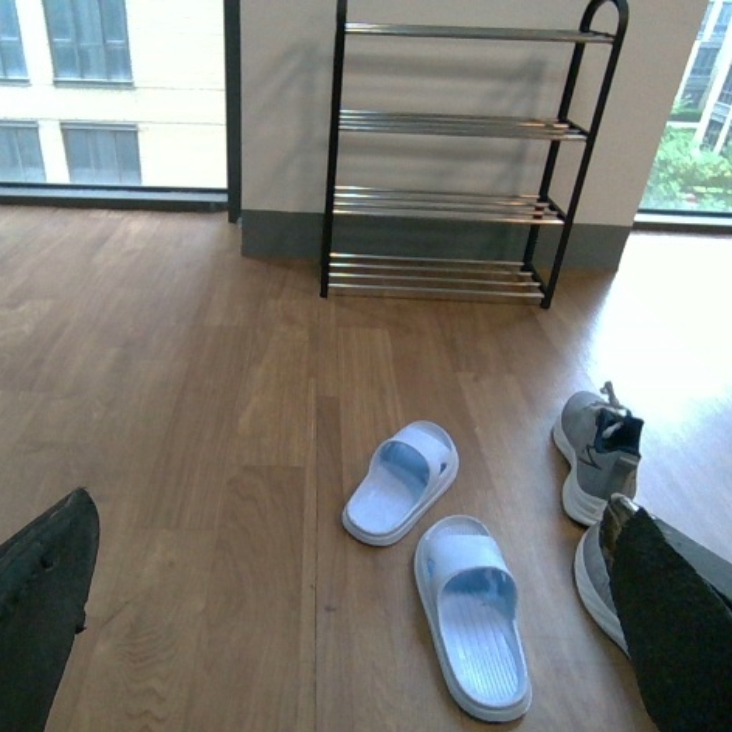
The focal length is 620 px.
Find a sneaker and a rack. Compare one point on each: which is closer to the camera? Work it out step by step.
Sneaker: pixel (596, 433), depth ≈ 82.7 cm
Rack: pixel (345, 272), depth ≈ 146.8 cm
Comparison: 82.7 < 146.8
Closer: sneaker
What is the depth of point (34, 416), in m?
0.973
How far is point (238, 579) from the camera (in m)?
0.707
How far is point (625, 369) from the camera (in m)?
1.084
